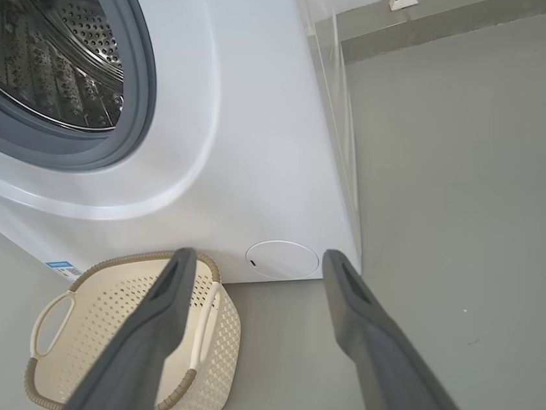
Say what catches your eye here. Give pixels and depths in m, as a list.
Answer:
- basket (95, 330): 0.504 m

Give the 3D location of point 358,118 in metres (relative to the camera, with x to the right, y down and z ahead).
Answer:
(0.199, -0.198, 0.755)

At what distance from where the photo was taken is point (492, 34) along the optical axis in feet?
2.736

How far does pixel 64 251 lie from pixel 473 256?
2.096 feet

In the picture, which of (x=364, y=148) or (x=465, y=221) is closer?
(x=465, y=221)

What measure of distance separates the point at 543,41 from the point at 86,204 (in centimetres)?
100.9

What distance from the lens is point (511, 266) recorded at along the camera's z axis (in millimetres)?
423

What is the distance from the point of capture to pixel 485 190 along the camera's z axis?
51.7 centimetres

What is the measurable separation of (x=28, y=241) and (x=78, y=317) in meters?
0.164

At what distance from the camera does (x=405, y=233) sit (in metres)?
0.508

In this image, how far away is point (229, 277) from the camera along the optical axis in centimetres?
51.2

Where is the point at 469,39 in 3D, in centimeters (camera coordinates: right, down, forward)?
(51.2, -43.0, 85.2)

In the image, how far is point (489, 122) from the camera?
0.615 m

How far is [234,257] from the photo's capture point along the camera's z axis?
47.1 centimetres

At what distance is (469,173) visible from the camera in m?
0.549

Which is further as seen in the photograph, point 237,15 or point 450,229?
point 450,229

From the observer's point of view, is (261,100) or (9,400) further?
(9,400)

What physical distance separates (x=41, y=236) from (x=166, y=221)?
0.826ft
